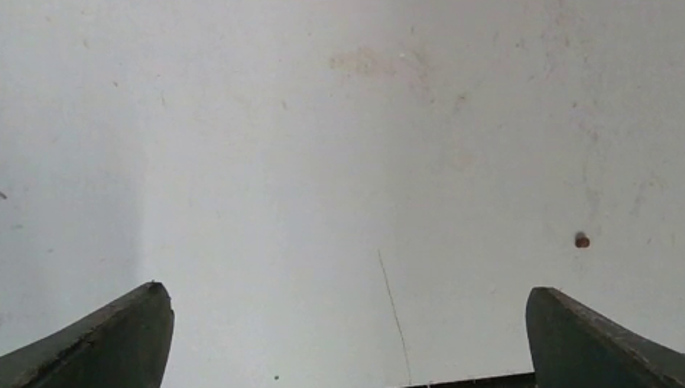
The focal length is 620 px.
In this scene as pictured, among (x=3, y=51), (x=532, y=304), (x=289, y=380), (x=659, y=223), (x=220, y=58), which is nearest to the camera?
(x=532, y=304)

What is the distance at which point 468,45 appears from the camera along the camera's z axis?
33.1cm

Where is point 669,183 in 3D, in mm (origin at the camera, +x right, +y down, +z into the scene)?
(214, -7, 402)

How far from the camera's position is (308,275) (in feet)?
0.987

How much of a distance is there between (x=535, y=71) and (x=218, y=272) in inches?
8.14

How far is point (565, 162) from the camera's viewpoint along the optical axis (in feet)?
1.195

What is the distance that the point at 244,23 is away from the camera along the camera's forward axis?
0.925ft

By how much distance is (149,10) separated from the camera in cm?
26.5

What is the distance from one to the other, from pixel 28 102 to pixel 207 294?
0.108m

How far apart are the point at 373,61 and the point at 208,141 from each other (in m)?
0.091

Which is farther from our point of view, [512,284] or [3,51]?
[512,284]

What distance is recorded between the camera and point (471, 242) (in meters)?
0.339

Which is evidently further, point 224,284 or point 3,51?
point 224,284

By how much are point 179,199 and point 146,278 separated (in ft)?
0.123

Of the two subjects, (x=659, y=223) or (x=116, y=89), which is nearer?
(x=116, y=89)

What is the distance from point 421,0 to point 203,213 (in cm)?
15.2

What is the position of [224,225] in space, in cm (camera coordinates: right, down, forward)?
(-5.3, 1.4, 28.3)

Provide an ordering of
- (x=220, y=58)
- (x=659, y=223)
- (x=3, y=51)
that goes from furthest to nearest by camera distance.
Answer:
(x=659, y=223), (x=220, y=58), (x=3, y=51)

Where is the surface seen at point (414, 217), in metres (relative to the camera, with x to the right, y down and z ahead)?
(0.037, 0.013, 0.323)

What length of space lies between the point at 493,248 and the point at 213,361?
0.164 meters

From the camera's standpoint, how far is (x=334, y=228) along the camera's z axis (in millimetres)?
305

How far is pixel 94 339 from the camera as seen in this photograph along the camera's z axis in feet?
0.349

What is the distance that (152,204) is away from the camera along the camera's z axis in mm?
269
